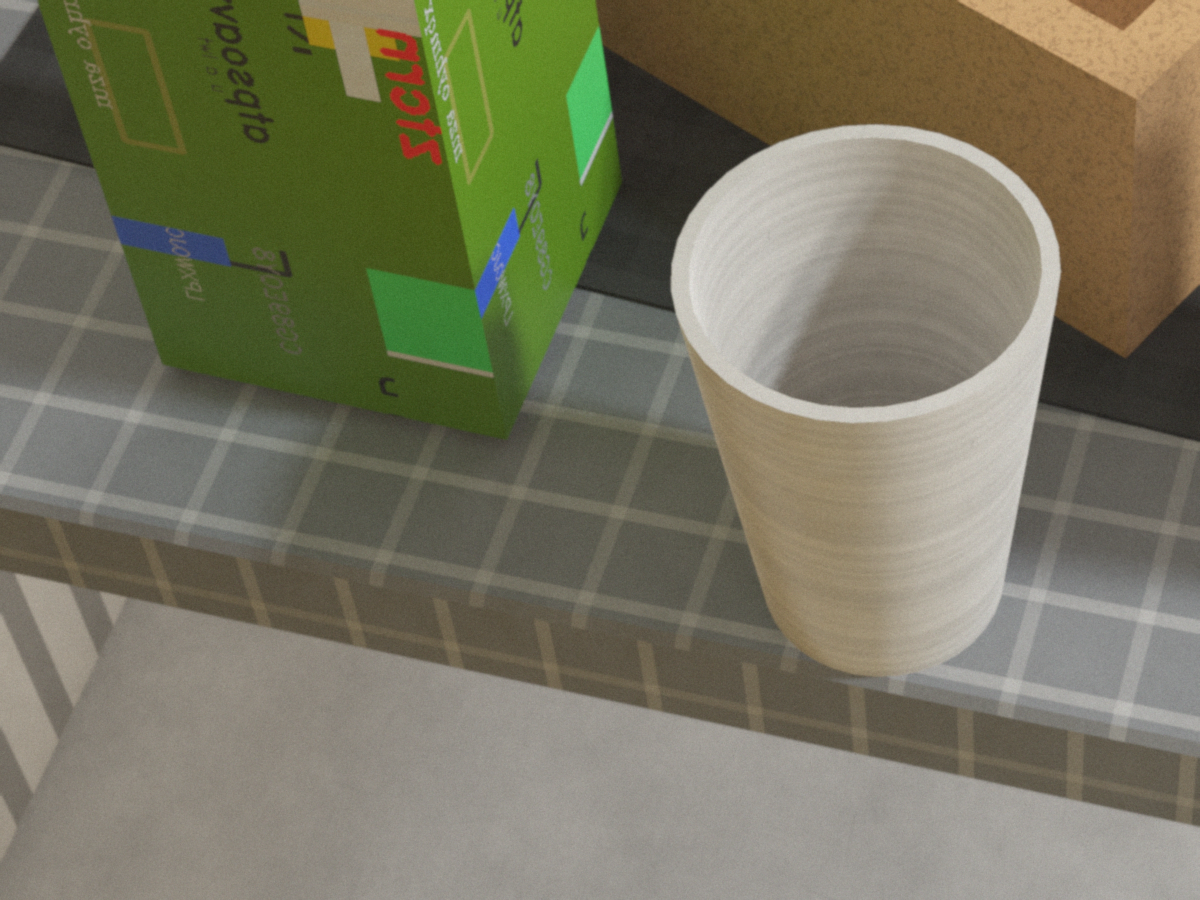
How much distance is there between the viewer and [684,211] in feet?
2.20

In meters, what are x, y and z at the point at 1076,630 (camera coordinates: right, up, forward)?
(0.089, -0.034, 0.600)

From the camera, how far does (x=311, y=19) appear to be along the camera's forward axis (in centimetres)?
55.3

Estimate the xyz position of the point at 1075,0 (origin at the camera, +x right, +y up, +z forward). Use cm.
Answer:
(10.3, 9.7, 69.1)

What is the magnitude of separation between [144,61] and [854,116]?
0.494 ft

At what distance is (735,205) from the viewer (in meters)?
0.56

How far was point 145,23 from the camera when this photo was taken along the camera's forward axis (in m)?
0.57

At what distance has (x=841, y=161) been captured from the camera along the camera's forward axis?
1.840 feet

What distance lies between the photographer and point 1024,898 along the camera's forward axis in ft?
4.82

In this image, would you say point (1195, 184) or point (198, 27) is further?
point (1195, 184)

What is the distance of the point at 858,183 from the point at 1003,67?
0.169ft

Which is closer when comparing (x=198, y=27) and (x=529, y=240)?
(x=198, y=27)

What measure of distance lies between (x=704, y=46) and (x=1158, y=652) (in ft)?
0.55

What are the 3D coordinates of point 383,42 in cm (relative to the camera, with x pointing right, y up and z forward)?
(-3.7, 7.0, 55.2)

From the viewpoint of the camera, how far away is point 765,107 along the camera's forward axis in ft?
2.20

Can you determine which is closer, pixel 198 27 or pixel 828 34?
pixel 198 27

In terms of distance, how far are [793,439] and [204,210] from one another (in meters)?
0.14

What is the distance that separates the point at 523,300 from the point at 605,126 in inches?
1.93

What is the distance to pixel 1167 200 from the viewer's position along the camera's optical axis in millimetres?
610

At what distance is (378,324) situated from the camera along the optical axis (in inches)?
24.44

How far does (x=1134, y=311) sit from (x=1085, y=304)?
1.1cm
